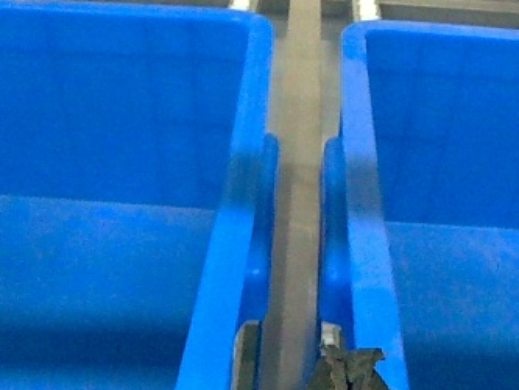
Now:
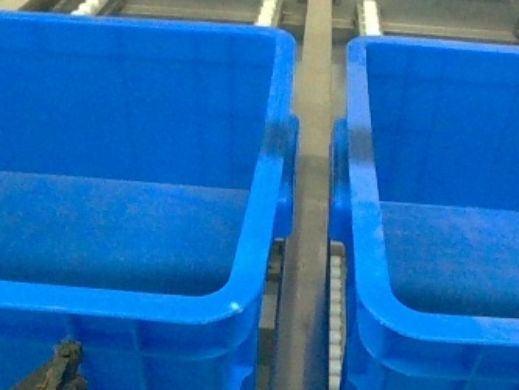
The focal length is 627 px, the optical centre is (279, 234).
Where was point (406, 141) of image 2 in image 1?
[414, 151]
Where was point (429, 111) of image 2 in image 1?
[444, 115]
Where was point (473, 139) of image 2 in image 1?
[498, 148]
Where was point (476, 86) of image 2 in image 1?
[504, 83]
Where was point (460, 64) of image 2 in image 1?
[486, 56]
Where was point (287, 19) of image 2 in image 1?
out of view
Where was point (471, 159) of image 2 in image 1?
[495, 172]
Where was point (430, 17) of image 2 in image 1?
out of view
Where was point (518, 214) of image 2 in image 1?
out of view
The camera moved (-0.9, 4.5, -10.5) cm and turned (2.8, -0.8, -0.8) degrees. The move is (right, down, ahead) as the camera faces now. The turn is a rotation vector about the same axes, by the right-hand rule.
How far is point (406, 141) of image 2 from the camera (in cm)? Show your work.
Same point in image 1: (414, 151)
Lens distortion: small
With the camera's turn undone = (414, 151) rotated by (-2.8, 0.8, 0.8) degrees = (423, 184)
Disparity in y = 184 − 141 = 43 px
Pixels from centre = 184 − 234 = -50 px
Depth = (focal length × move down − pixels from centre × move ahead) / disparity = (627 × 4.5 − (-50) × (-10.5)) / 43 = (2821.5 − 525) / 43 = 2296.5 / 43 = 53.4 cm
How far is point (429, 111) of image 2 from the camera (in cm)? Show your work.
Same point in image 1: (444, 115)
Lens distortion: small
With the camera's turn undone = (444, 115) rotated by (-2.8, 0.8, 0.8) degrees = (453, 148)
Disparity in y = 148 − 111 = 37 px
Pixels from centre = 148 − 234 = -86 px
Depth = (focal length × move down − pixels from centre × move ahead) / disparity = (627 × 4.5 − (-86) × (-10.5)) / 37 = (2821.5 − 903) / 37 = 1918.5 / 37 = 51.9 cm
